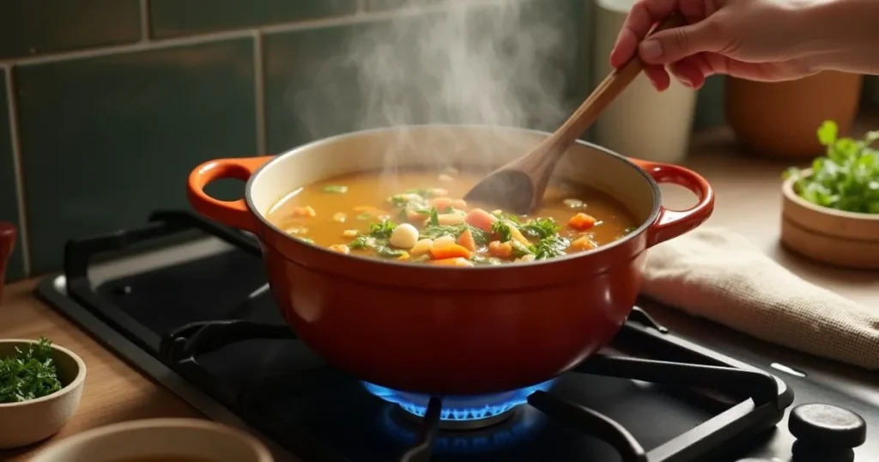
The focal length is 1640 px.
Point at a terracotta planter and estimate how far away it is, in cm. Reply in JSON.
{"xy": [791, 112], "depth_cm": 149.5}
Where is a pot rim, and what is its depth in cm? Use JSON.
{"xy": [441, 268], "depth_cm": 91.1}
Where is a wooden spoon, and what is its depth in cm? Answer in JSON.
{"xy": [545, 157], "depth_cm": 109.8}
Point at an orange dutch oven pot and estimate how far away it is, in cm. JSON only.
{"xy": [451, 300], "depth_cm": 91.8}
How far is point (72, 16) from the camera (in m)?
1.186
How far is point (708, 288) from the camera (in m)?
1.153
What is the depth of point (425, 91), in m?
1.363
